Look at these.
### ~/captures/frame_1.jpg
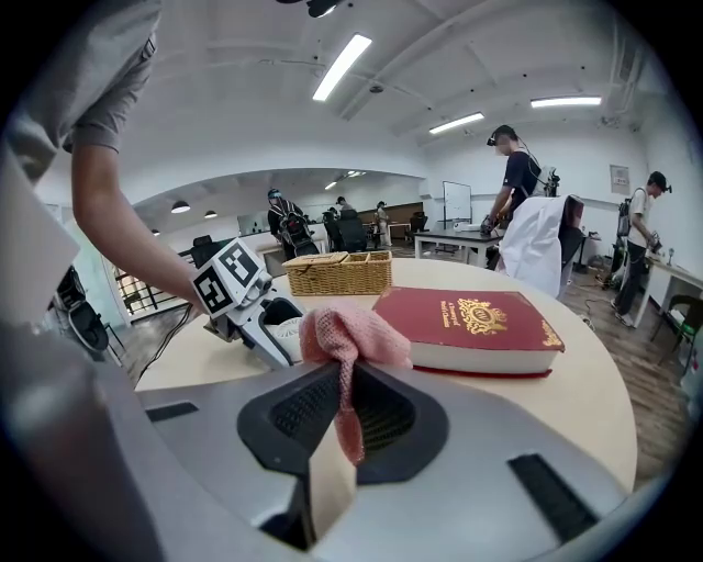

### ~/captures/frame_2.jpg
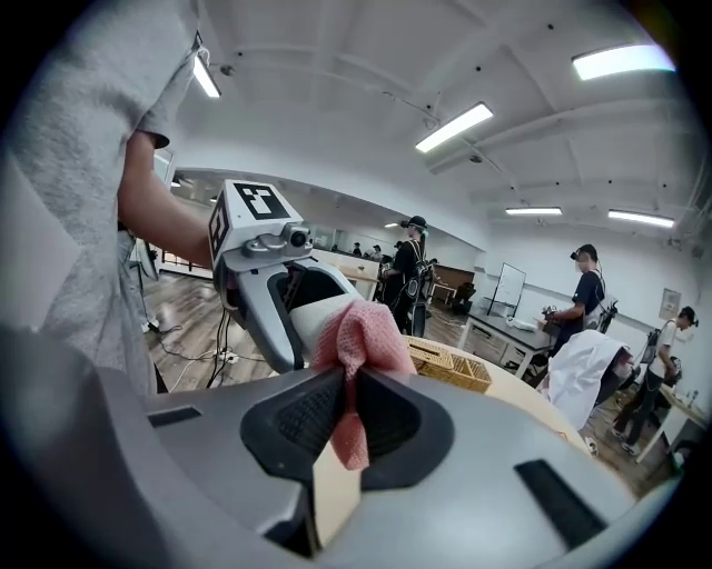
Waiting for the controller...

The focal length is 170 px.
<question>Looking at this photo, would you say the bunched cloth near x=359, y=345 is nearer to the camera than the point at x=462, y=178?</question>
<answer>Yes.</answer>
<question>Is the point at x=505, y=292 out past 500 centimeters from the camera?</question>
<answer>No.</answer>
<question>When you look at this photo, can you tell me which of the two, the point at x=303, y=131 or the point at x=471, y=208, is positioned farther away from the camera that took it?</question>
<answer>point at x=471, y=208</answer>
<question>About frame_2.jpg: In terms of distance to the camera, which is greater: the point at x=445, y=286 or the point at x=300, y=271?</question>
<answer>point at x=445, y=286</answer>
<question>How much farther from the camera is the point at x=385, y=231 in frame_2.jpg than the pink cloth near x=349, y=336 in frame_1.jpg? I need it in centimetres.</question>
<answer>495.8</answer>
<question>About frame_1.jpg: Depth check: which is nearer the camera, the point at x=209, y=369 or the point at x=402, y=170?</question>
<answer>point at x=209, y=369</answer>
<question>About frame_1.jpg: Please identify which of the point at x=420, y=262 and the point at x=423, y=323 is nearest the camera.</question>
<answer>point at x=423, y=323</answer>
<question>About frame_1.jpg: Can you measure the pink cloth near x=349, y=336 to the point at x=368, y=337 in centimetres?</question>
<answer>1.2</answer>
